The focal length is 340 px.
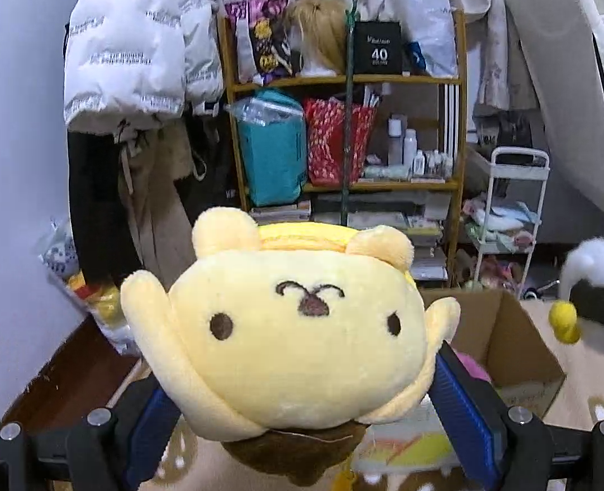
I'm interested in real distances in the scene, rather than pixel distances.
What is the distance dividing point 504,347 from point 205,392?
34.9 centimetres

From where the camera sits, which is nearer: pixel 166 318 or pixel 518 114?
pixel 166 318

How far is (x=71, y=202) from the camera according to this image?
80.7 cm

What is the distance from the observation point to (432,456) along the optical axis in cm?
23.9

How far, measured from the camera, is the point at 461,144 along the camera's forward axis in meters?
0.906

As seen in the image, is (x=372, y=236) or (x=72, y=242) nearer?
(x=372, y=236)

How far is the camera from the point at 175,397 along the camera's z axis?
0.079 m

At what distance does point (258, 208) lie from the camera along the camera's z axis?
105.0 centimetres

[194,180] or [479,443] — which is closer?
[479,443]

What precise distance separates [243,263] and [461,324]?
326 mm

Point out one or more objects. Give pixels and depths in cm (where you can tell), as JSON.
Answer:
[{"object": "yellow plush dog", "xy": [292, 331], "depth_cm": 8.1}, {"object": "pink plush", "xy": [474, 367]}]

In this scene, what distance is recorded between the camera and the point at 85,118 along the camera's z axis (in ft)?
1.813

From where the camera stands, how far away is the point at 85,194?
2.594ft

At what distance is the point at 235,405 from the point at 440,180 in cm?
105.4

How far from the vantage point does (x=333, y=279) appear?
0.295ft

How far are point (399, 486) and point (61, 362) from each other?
1142 millimetres

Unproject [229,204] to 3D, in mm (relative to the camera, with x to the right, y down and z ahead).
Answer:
(-245, -138, 1139)

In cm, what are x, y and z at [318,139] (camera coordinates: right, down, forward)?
(4.6, -30.7, 96.3)
